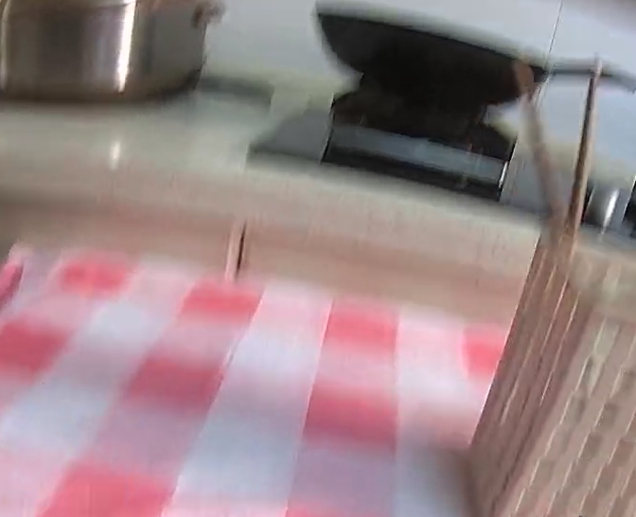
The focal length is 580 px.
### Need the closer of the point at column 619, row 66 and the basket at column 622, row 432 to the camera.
The basket at column 622, row 432.

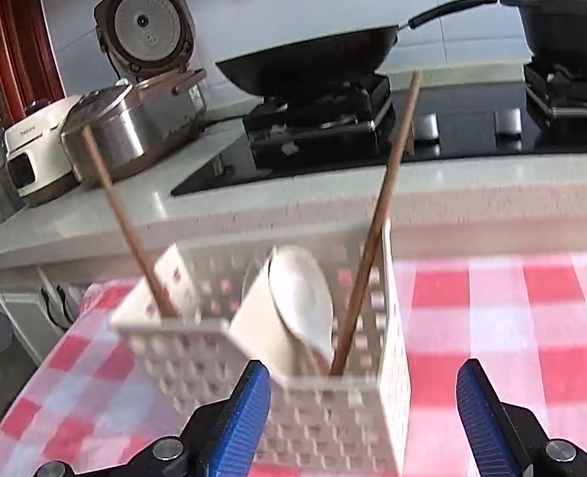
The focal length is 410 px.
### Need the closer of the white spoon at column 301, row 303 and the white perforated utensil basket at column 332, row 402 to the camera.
The white perforated utensil basket.

